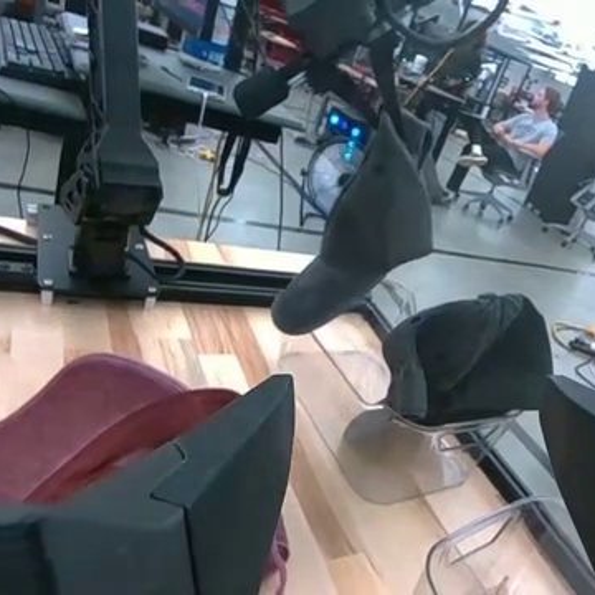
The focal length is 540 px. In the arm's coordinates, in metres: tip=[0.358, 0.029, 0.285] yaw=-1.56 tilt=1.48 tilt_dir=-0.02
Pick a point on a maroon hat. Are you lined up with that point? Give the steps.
Maroon hat: at (85, 433)
Spot straight below the gripper: below the image
Error right in the image ≈ -0.136 m
Error up in the image ≈ 0.238 m
Image right, in the arm's axes = (cos(yaw), sin(yaw)) = (cos(-1.56), sin(-1.56)) = (0.011, -1.000)
Image up, in the arm's axes = (-sin(yaw), cos(yaw)) = (1.000, 0.011)
Move = error right × image right + error up × image up = -0.136 × (0.011, -1.000) + 0.238 × (1.000, 0.011) = (0.237, 0.139) m
Goal = tip + move = (0.358, 0.029) + (0.237, 0.139) = (0.595, 0.168) m
Length of the move = √(0.237² + 0.139²) = 0.275 m
Lined up (within 0.02 m)? 0.275 ≥ 0.02, so no
